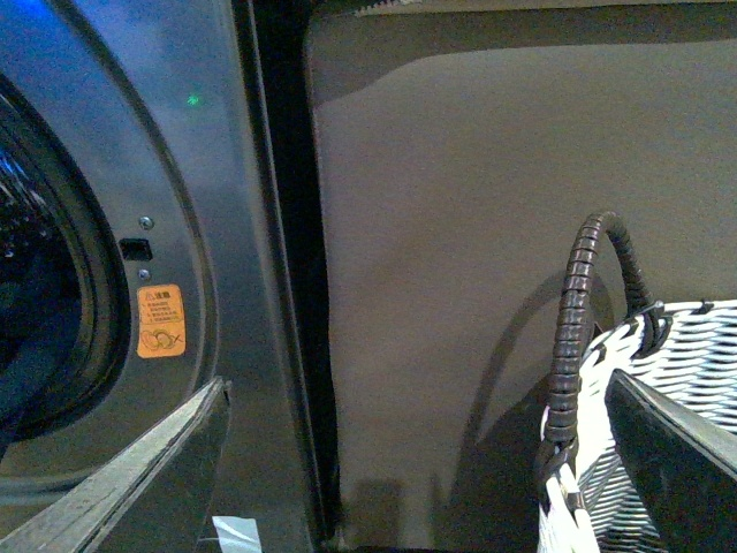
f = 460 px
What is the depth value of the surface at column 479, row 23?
The surface at column 479, row 23 lies at roughly 23.3 cm from the camera.
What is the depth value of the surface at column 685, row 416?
The surface at column 685, row 416 lies at roughly 8.1 cm from the camera.
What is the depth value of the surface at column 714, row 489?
The surface at column 714, row 489 lies at roughly 7.2 cm from the camera.
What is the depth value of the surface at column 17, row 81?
The surface at column 17, row 81 lies at roughly 24.9 cm from the camera.
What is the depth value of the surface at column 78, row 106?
The surface at column 78, row 106 lies at roughly 25.1 cm from the camera.
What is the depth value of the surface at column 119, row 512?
The surface at column 119, row 512 lies at roughly 6.5 cm from the camera.
